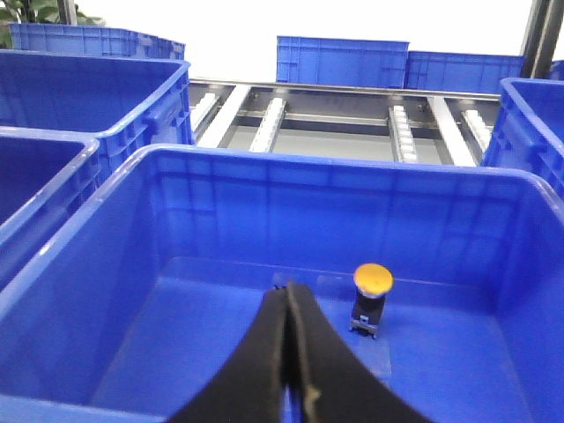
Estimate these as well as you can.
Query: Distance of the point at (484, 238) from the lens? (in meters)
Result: 0.492 m
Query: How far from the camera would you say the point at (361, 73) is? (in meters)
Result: 1.462 m
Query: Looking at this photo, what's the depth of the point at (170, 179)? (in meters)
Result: 0.508 m
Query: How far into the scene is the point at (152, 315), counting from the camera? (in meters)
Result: 0.493 m
